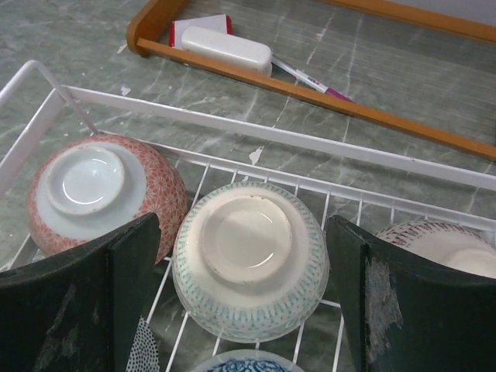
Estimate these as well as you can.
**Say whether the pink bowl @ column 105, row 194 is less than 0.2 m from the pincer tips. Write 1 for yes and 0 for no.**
1

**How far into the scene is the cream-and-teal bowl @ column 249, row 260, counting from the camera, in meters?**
0.171 m.

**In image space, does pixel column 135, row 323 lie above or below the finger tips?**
Below.

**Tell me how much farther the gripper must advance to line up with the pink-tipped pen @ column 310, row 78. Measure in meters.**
0.227 m.

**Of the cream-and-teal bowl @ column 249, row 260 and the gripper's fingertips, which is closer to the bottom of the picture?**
The cream-and-teal bowl @ column 249, row 260.

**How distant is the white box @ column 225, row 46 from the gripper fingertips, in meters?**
0.246 m.

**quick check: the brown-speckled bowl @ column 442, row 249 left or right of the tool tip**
Right.

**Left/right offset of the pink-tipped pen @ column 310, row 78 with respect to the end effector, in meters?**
0.066 m to the right.

